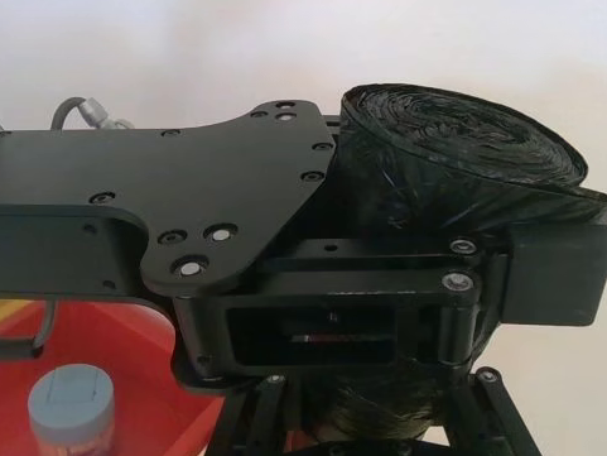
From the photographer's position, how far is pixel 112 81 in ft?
1.118

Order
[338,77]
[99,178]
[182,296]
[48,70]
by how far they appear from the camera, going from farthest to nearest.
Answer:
[48,70], [338,77], [99,178], [182,296]

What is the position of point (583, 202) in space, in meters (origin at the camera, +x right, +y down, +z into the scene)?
(0.049, -0.004, 0.083)

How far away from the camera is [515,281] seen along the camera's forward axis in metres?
0.087

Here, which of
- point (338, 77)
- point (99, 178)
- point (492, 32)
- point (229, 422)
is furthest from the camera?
point (338, 77)

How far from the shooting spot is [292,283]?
79 mm

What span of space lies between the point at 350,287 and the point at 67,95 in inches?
13.98

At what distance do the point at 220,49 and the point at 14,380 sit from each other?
30.5 centimetres

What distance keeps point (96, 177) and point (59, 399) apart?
0.265 metres

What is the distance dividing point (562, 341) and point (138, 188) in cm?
25.0

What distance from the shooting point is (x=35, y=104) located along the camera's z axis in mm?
386

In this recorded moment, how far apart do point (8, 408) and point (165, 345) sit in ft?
0.411

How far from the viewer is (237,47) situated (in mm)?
284

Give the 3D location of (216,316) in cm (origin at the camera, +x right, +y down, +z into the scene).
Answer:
(-1.3, 1.4, 7.9)

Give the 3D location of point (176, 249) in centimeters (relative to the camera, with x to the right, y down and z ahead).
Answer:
(-2.0, 0.3, 8.1)

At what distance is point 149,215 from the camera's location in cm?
9.1

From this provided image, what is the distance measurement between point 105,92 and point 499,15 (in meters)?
0.261

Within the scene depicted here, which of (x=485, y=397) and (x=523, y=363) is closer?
(x=485, y=397)

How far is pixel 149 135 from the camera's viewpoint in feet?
0.417

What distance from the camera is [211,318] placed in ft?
0.258

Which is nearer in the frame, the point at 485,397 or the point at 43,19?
the point at 485,397

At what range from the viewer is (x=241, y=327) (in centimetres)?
8.3

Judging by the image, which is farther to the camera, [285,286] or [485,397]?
[485,397]
